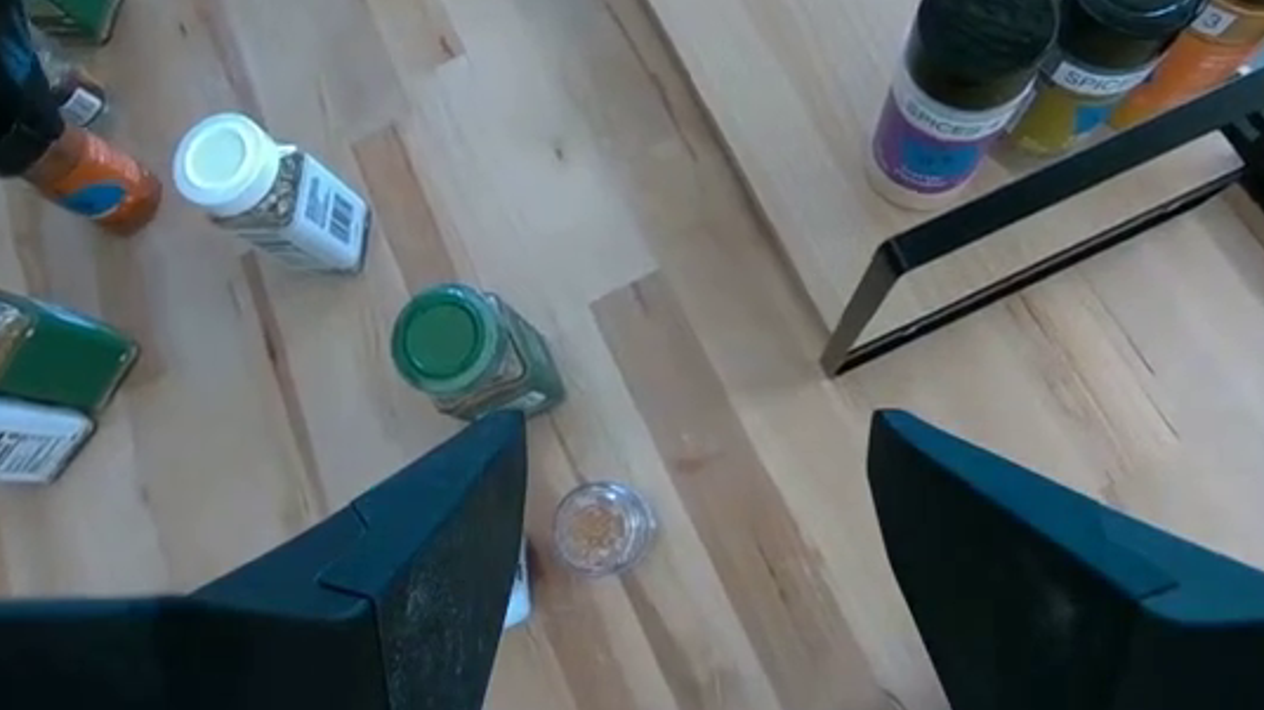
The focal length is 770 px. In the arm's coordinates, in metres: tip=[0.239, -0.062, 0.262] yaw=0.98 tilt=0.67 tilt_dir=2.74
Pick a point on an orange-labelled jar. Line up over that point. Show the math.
Orange-labelled jar: pixel (83, 175)
Spot straight below the gripper: (738, 514)
Offset right in the image ≈ -0.342 m
Offset up in the image ≈ 0.175 m
Image right, in the arm's axes = (cos(yaw), sin(yaw)) = (cos(0.98), sin(0.98)) = (0.557, 0.830)
Image up, in the arm's axes = (-sin(yaw), cos(yaw)) = (-0.830, 0.557)
Move = offset right × image right + offset up × image up = -0.342 × (0.557, 0.830) + 0.175 × (-0.830, 0.557) = (-0.336, -0.186) m
New position = tip + move = (0.239, -0.062) + (-0.336, -0.186) = (-0.097, -0.248) m
Distance to move = √((-0.336)² + (-0.186)²) = 0.384 m
Lined up before the move (within 0.02 m)? 0.384 ≥ 0.02, so no
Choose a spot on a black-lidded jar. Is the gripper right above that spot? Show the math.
Black-lidded jar: pixel (984, 20)
Spot straight below the gripper: (738, 514)
Offset right in the image ≈ 0.091 m
Offset up in the image ≈ 0.152 m
Image right, in the arm's axes = (cos(yaw), sin(yaw)) = (cos(0.98), sin(0.98)) = (0.557, 0.830)
Image up, in the arm's axes = (-sin(yaw), cos(yaw)) = (-0.830, 0.557)
Move = offset right × image right + offset up × image up = 0.091 × (0.557, 0.830) + 0.152 × (-0.830, 0.557) = (-0.075, 0.160) m
New position = tip + move = (0.239, -0.062) + (-0.075, 0.160) = (0.164, 0.098) m
Distance to move = √((-0.075)² + 0.160²) = 0.177 m
Lined up (within 0.02 m)? 0.177 ≥ 0.02, so no
